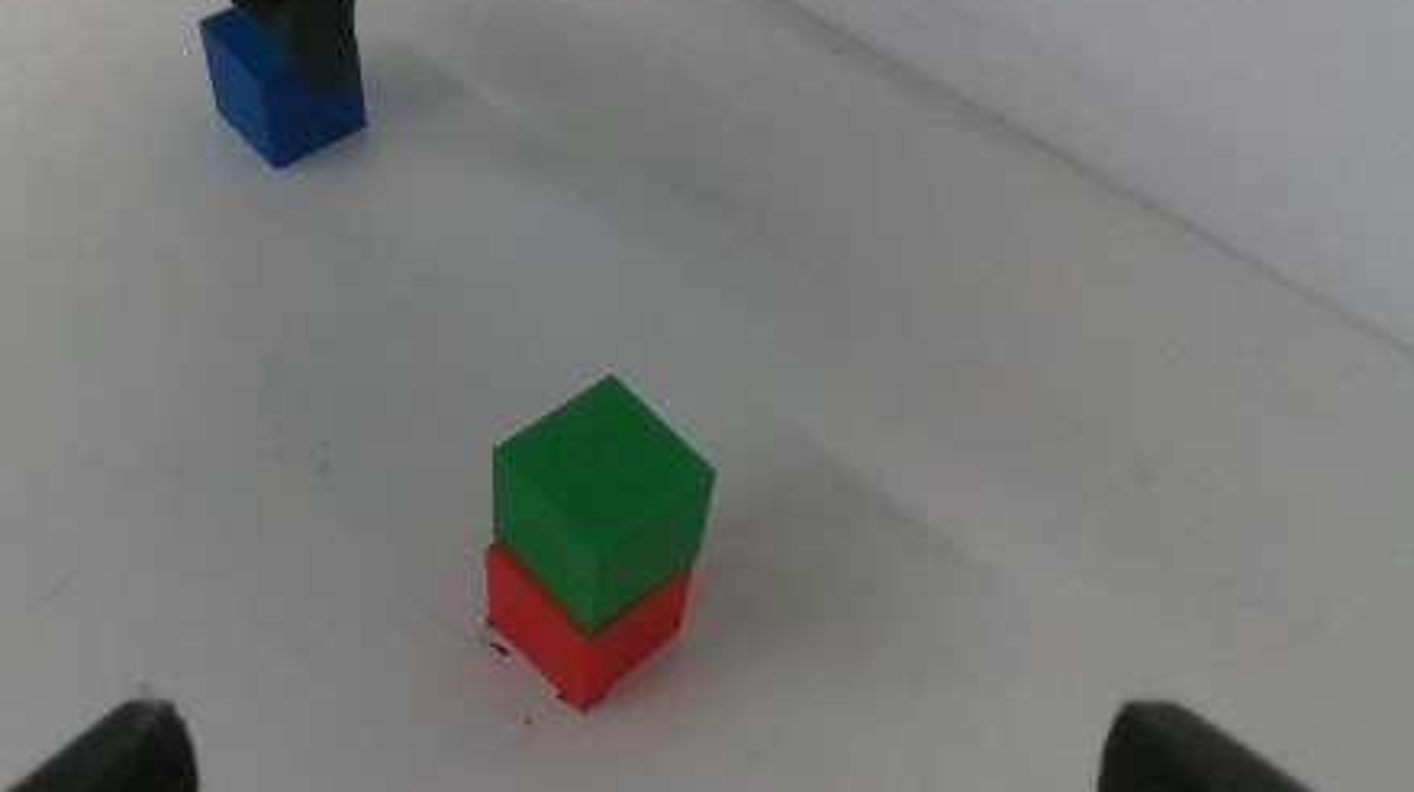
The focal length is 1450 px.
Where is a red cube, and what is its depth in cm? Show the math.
Position in the image: (594, 639)
Edges: (486, 620), (669, 641)
Size in the image = sqrt((669 - 486)^2 + (641 - 620)^2) = 184 px
Real size ≈ 6.5 cm
Distance = focal length * real size / size in the image = 1450 * 6.5 / 184 = 51.2 cm
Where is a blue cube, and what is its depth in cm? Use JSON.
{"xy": [278, 88], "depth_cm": 62.0}
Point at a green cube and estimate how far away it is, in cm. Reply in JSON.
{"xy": [607, 481], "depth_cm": 43.7}
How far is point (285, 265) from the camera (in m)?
0.619
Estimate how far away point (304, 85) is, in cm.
63.2
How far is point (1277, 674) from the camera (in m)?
0.534
